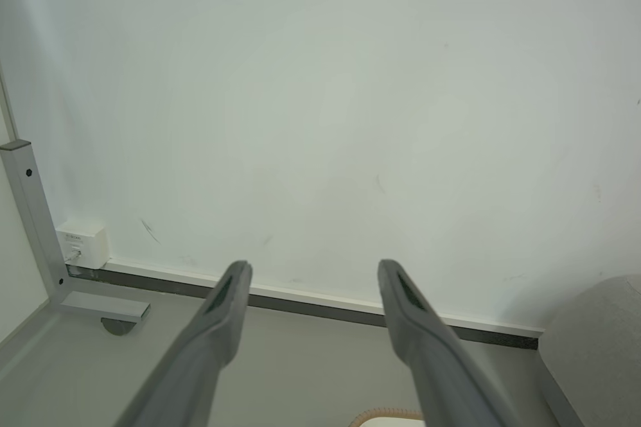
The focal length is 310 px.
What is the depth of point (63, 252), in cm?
67.4
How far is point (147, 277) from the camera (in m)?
0.743
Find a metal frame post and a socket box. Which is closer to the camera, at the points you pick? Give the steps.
Metal frame post: at (26, 205), depth: about 49.0 cm
Socket box: at (82, 244), depth: about 66.3 cm
Compare the depths: 49.0 < 66.3
Answer: metal frame post
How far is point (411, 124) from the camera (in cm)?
54.9
